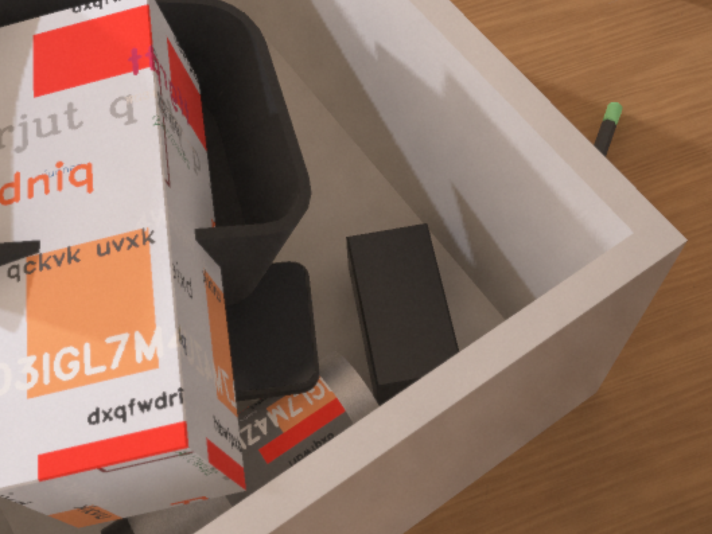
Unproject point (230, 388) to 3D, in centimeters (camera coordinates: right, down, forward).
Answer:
(-5.1, 5.0, 38.9)

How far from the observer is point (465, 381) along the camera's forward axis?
0.33 m

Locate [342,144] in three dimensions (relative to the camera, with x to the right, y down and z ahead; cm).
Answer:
(-0.8, -7.5, 57.4)

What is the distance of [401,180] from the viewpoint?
0.54 metres

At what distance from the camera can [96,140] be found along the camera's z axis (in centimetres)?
37.8

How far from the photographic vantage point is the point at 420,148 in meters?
0.49

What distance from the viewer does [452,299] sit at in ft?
1.73

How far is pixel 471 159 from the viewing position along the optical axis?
1.449 ft

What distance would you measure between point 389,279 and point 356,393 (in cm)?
6.9

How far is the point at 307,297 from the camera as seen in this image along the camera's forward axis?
1.545 feet

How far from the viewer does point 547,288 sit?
448 mm

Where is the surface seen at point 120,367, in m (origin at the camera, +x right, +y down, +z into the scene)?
(-0.083, 0.035, 0.332)

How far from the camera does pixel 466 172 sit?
0.46 metres
